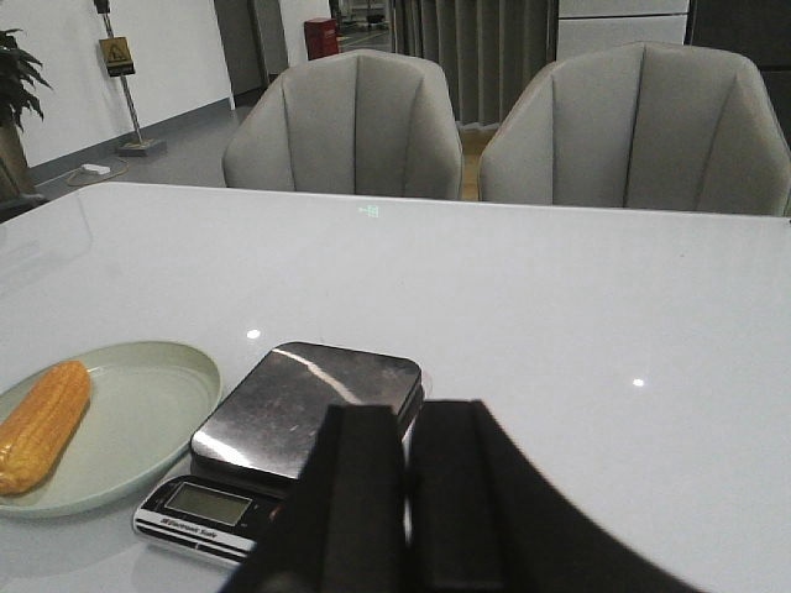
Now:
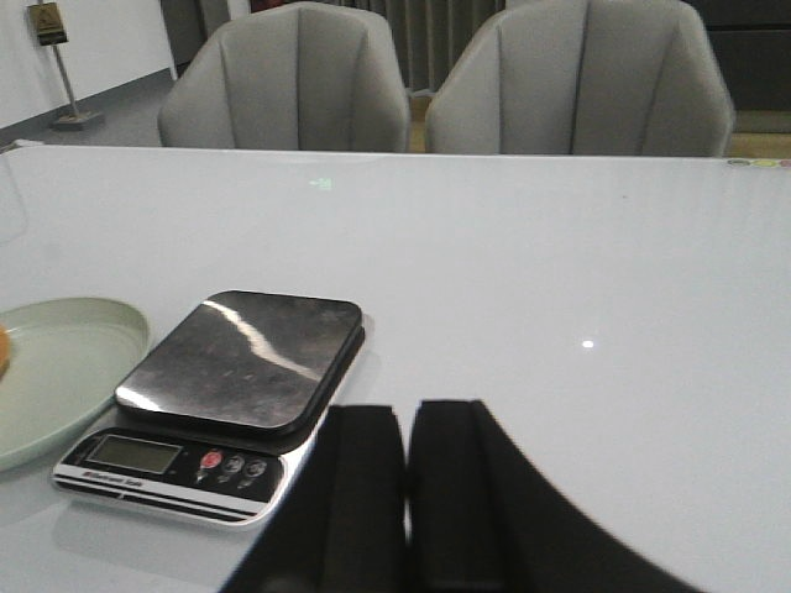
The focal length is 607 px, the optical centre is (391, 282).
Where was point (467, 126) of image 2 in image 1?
[520, 172]
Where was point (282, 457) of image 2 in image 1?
hidden
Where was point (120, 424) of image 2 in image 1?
[194, 472]
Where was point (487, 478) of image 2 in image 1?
on the gripper
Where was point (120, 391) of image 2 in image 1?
[195, 438]
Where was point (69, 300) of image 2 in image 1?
[146, 345]
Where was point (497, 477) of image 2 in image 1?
on the gripper
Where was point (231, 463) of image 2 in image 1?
hidden
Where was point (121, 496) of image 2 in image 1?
[197, 545]
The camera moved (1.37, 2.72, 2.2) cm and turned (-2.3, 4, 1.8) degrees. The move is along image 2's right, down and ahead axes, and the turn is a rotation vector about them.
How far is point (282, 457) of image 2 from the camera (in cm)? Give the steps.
In image 1: hidden, so can't triangulate
Depth by eye ≈ 36.1 cm
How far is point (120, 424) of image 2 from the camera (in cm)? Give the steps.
In image 1: (194, 472)
Lens distortion: small
Corrected for the turn = (194, 472) rotated by (2.3, -4, -1.8) degrees = (155, 457)
Parallax in x = 155 − 120 = 35 px
Pixels from centre = 155 − 391 = -236 px
Depth = (focal length × move right − pixels from centre × move ahead) ÷ parallax = (607 × 1.37 − (-236) × 2.2) ÷ 35 = (831.59 − (-519.2)) ÷ 35 = 1350.79 ÷ 35 = 38.6 cm
